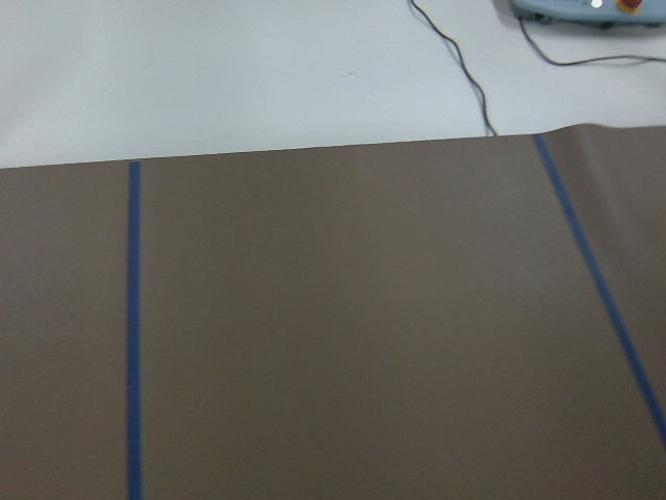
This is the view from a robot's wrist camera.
[request] What depth would a depth sensor at the camera report for the spot at pixel (x=437, y=217)?
A. 188 cm
B. 44 cm
C. 91 cm
[reply] B.
[request] Camera distance of the spot at pixel (x=417, y=206)?
A. 76 cm
B. 44 cm
[reply] B.
[request] Depth to the spot at pixel (x=543, y=382), please.
A. 38 cm
B. 26 cm
[reply] A.
[request] Tell me the distance from the camera to the spot at pixel (x=255, y=171).
A. 45 cm
B. 114 cm
C. 71 cm
D. 183 cm
[reply] A.
[request] How far is the spot at pixel (x=227, y=174) from me, looking through this camera?
A. 44 cm
B. 75 cm
[reply] A.
[request] The spot at pixel (x=466, y=116) is it farther from camera than the spot at pixel (x=29, y=182)?
A. No
B. Yes
[reply] B.
